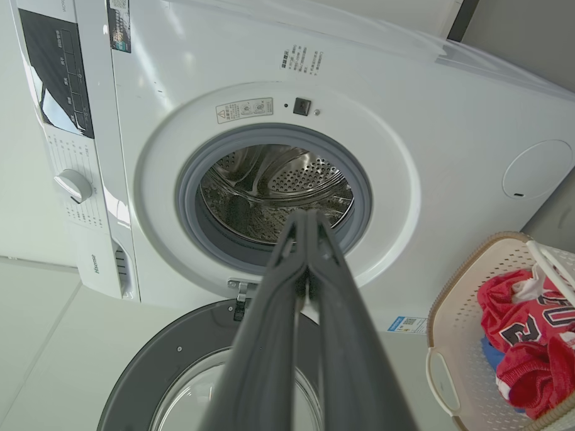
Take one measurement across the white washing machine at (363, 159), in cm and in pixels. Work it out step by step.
True span ≈ 81.9 cm
Opposite edges: (45, 137), (565, 174)
Span in the image = √((565 − 45)² + (174 − 137)²) = 521 px
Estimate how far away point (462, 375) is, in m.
0.553
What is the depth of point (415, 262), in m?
0.616
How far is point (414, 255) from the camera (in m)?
0.601
